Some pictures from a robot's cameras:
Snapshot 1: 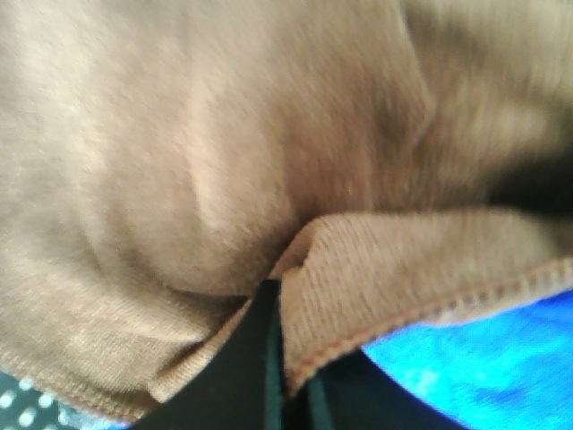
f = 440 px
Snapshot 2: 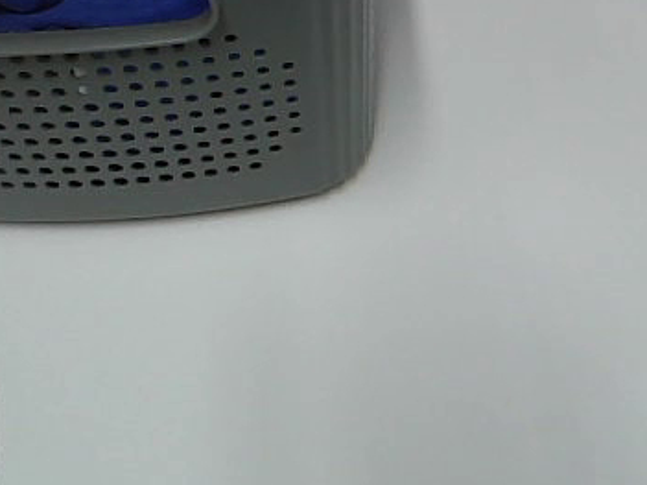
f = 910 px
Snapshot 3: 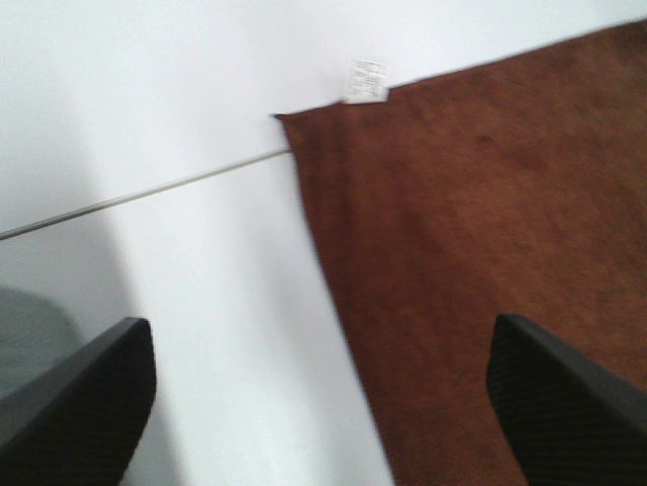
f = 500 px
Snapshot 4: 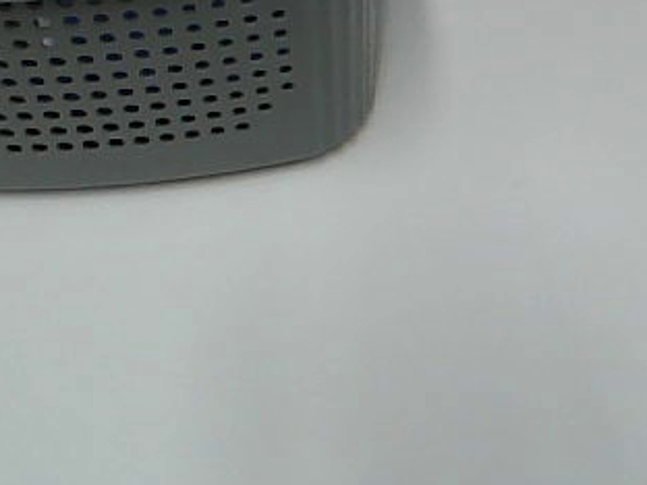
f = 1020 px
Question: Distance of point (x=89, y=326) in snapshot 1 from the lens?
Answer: roughly 5.7 inches

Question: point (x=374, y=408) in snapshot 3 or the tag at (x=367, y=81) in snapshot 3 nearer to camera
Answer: point (x=374, y=408) in snapshot 3

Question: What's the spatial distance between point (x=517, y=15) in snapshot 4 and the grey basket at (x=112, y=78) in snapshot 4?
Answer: roughly 8.3 inches

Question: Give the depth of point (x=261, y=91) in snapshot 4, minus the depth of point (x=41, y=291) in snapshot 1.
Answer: 10.1 inches

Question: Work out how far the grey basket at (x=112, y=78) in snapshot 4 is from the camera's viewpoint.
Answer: roughly 14.9 inches

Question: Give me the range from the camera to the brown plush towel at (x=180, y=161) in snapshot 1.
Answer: roughly 5.1 inches

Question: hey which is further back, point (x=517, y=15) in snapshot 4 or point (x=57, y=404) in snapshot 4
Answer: point (x=517, y=15) in snapshot 4

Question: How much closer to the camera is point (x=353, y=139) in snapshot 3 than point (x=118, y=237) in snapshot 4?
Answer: 3.2 inches

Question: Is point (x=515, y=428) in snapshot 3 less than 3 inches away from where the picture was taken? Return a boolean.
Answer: false

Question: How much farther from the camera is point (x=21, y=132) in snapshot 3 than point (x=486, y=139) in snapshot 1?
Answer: 9.1 inches

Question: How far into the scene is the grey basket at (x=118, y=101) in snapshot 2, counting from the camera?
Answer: roughly 14.6 inches

